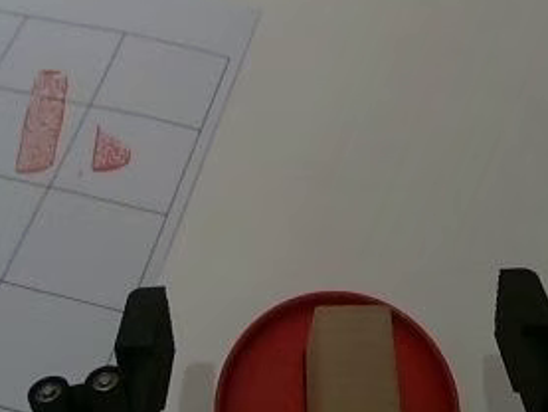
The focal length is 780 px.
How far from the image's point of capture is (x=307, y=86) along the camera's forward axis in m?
0.281

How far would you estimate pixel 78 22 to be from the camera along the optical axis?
0.293m

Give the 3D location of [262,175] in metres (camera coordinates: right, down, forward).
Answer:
(-0.004, -0.011, 0.265)

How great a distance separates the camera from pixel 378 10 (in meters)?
0.295

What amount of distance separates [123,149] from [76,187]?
0.80 inches

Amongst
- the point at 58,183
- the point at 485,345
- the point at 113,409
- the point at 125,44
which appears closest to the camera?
the point at 113,409

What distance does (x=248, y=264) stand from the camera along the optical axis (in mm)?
250

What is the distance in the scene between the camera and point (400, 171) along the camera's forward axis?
0.872ft

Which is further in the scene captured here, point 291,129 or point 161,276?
point 291,129

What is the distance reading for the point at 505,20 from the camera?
29.3 centimetres

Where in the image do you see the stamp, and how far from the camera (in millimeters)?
(353,375), 191 millimeters

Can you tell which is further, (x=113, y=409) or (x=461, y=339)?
(x=461, y=339)

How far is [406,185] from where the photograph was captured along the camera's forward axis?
10.38 inches

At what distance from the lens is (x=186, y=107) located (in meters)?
0.277

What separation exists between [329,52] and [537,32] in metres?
0.082

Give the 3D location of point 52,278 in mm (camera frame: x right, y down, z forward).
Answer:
(-68, 22, 247)

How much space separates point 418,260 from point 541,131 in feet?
0.226
